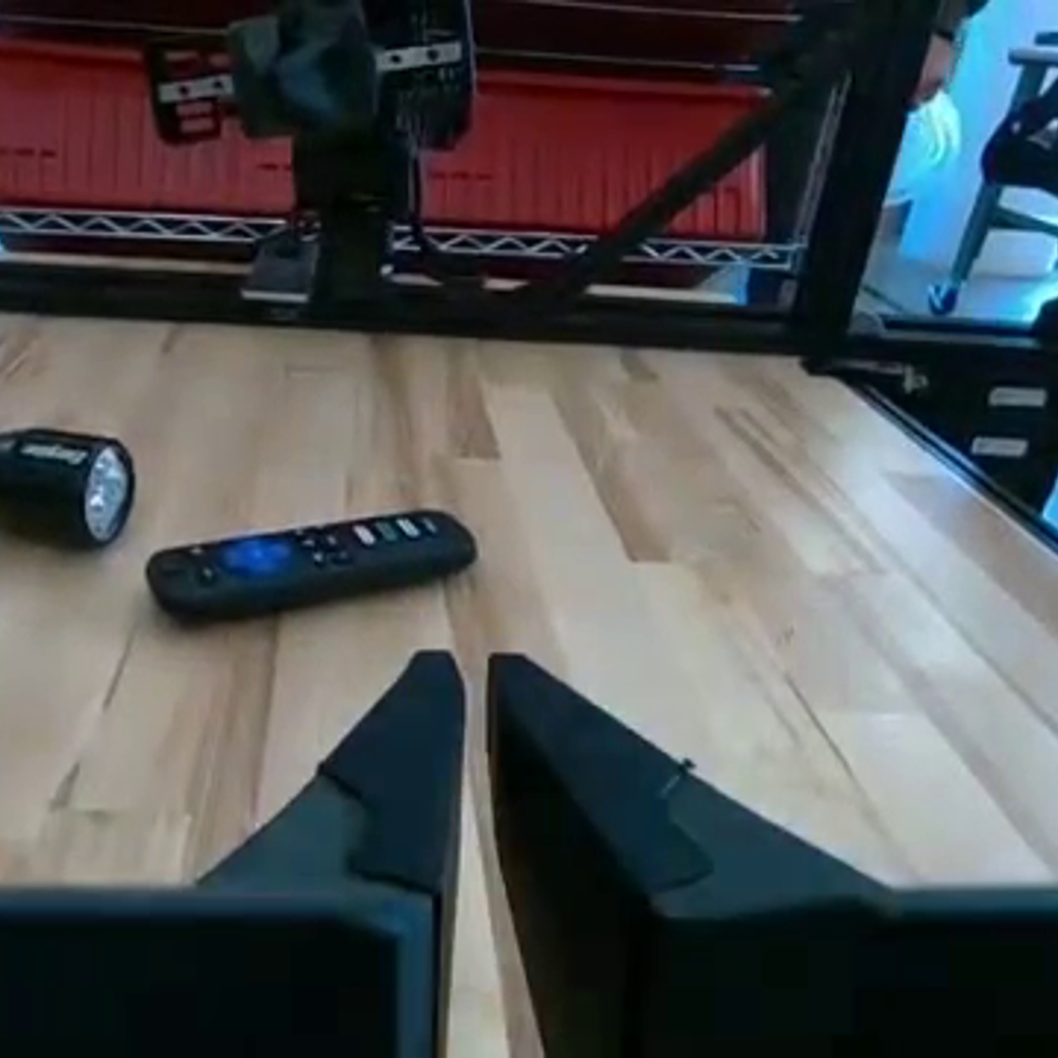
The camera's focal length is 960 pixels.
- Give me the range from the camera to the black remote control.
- Estimated at 14.5 inches.
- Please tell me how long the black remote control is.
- Probably 5.1 inches.
